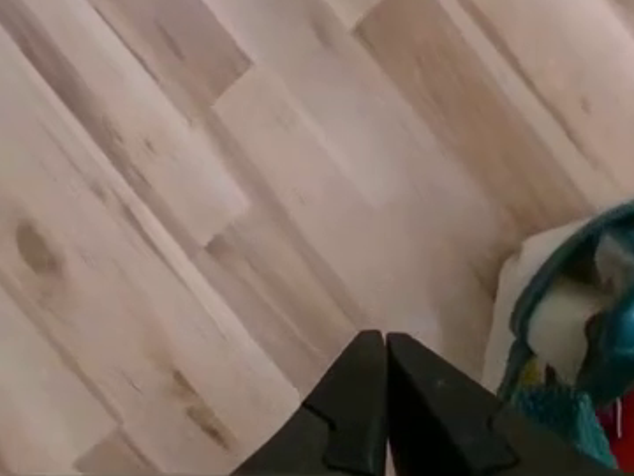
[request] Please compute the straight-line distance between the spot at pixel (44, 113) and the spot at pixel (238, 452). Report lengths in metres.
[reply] 0.203 m.
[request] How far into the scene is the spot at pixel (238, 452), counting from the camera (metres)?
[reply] 0.300 m.
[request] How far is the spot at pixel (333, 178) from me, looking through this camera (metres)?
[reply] 0.275 m.
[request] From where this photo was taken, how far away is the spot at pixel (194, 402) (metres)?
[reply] 0.302 m.
